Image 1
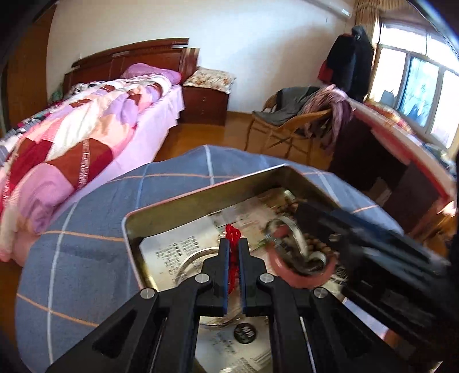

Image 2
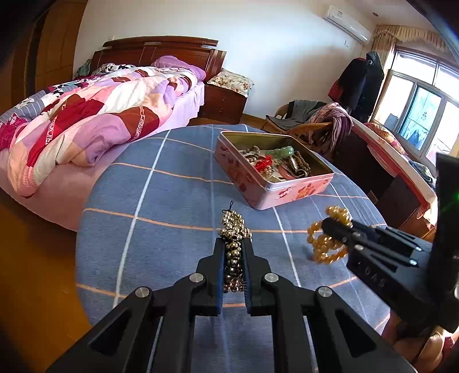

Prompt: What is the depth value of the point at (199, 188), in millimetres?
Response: 242 mm.

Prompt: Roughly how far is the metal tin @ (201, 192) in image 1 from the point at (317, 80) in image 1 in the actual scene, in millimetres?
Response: 2640 mm.

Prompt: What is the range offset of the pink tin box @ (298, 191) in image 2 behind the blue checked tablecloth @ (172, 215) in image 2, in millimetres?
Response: 71 mm.

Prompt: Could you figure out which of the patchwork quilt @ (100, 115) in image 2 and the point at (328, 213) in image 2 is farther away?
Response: The patchwork quilt @ (100, 115) in image 2.

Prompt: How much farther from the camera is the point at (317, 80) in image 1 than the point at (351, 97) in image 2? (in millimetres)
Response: 308 mm.

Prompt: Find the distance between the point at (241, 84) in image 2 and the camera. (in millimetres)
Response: 1794 mm.

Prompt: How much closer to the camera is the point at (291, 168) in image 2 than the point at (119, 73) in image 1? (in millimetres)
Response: 1065 mm.

